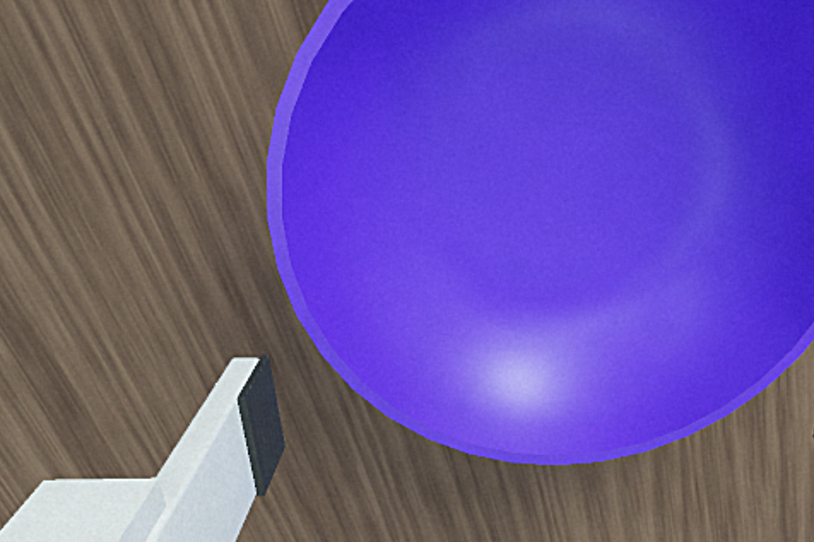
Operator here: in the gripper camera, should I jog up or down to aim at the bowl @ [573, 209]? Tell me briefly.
Up, in the camera frame.
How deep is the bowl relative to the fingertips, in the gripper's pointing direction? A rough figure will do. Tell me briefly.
6 cm ahead.
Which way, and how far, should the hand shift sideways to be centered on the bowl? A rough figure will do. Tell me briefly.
Looks like 1 cm to the right.
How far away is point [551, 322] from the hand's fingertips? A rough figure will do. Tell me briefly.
6 cm away.
